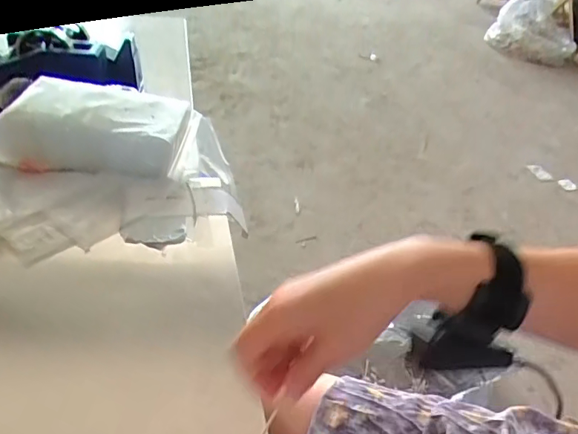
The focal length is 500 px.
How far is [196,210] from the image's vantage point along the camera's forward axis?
2.072ft

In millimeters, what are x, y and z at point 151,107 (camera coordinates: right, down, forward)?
(-189, -151, 698)

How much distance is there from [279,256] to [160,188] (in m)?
0.734

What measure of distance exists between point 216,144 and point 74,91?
203 mm

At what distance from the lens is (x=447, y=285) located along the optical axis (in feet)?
1.037

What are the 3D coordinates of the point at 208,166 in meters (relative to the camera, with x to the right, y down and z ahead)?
(-0.117, -0.073, 0.742)

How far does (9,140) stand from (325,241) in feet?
3.165

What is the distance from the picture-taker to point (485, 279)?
1.028 feet

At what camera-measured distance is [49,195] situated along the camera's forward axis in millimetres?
609

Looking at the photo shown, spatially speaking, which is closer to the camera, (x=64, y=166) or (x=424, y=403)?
(x=424, y=403)

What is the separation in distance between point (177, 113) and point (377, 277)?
18.56 inches

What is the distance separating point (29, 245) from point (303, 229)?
951 mm

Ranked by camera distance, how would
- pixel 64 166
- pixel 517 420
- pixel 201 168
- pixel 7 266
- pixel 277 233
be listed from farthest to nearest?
pixel 277 233 > pixel 201 168 > pixel 64 166 > pixel 7 266 > pixel 517 420

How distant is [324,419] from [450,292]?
176 mm

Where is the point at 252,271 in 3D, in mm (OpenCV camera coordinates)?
(-90, 136, 1253)

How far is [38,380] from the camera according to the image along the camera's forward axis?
2.433 feet

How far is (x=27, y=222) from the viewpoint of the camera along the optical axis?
56.7 cm

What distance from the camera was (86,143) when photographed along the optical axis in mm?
647

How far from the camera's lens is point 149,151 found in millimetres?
654

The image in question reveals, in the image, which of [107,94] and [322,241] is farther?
[322,241]

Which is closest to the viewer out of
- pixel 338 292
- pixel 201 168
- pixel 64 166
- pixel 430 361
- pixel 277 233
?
pixel 338 292

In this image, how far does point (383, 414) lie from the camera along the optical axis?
1.357 feet
